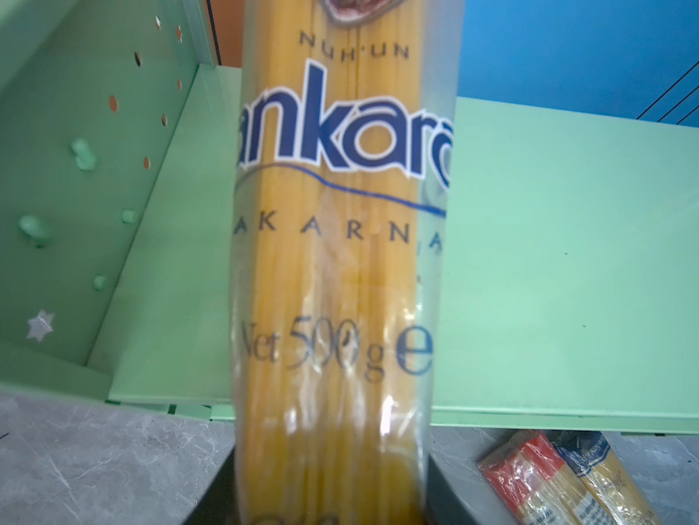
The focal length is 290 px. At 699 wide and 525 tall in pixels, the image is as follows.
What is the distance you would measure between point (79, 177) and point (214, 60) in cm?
14.3

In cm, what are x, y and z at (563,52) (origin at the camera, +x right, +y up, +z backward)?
(22.4, 20.6, -32.3)

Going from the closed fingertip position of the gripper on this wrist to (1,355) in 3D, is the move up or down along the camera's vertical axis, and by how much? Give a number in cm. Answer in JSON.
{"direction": "up", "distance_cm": 2.9}

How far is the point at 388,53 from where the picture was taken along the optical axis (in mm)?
68

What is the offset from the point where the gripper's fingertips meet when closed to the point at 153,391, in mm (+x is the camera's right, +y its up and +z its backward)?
(-64, 5, -9)

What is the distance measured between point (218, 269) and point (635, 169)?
0.274m

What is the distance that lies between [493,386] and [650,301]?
0.105 meters

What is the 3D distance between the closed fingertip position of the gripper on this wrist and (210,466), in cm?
31.2

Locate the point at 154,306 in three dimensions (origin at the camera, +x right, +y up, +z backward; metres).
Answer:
(-0.082, -0.017, -0.117)

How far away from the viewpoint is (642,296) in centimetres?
16.4

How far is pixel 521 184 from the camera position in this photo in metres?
0.187

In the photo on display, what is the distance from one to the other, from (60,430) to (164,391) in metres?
0.348

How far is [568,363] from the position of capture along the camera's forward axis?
13.8cm

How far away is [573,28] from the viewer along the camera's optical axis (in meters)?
0.303

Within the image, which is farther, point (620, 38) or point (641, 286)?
point (620, 38)

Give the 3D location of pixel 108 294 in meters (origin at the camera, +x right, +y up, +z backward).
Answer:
(-0.099, -0.012, -0.114)

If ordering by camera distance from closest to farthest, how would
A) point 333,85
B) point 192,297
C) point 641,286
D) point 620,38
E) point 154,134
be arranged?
1. point 333,85
2. point 192,297
3. point 154,134
4. point 641,286
5. point 620,38

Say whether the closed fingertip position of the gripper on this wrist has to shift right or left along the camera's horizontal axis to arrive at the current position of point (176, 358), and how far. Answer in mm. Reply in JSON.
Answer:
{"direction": "left", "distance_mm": 59}

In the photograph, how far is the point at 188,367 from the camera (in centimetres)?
10.9

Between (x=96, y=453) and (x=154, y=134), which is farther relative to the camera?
(x=96, y=453)

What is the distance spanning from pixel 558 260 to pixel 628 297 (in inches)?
1.43

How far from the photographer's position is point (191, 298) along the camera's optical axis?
0.121m

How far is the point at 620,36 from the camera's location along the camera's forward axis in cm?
31.8

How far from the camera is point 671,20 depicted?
313 millimetres

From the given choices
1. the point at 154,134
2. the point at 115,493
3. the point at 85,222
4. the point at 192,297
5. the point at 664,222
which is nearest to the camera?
the point at 85,222

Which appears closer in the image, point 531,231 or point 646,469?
point 531,231

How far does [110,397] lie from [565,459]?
45.7 centimetres
